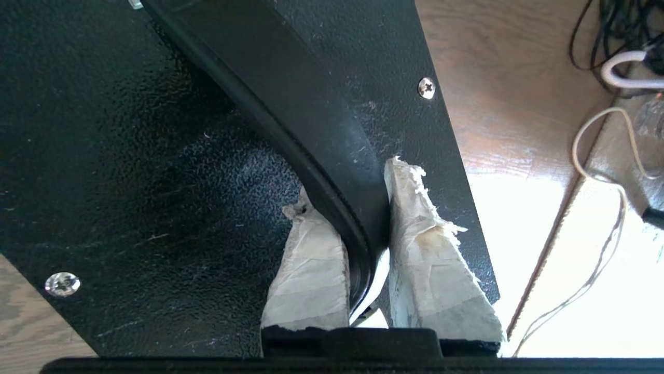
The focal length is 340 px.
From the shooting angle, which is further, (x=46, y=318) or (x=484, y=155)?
(x=484, y=155)

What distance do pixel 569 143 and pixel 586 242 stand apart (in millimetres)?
246

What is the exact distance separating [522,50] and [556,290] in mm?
517

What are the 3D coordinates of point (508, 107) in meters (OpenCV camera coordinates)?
(0.273, -0.125, 0.514)

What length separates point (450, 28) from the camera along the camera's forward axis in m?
0.441

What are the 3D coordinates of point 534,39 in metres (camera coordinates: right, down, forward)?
(0.293, -0.215, 0.481)

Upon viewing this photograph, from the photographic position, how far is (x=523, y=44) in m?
0.479

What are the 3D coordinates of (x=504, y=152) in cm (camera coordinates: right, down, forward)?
(28.4, -5.8, 54.9)

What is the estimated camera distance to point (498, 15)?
452mm

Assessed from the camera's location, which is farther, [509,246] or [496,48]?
[509,246]

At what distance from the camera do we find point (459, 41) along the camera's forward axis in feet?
1.480

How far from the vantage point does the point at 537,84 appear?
0.512 metres

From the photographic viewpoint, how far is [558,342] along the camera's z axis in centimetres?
78.2

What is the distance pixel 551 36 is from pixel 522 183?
0.782ft

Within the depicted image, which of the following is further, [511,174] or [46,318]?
[511,174]

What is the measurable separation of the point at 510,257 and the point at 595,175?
218 mm

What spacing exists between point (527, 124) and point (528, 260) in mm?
298

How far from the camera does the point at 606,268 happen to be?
0.733 meters

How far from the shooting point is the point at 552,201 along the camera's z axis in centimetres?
62.5

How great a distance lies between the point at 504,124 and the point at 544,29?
142 millimetres

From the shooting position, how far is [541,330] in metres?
0.742
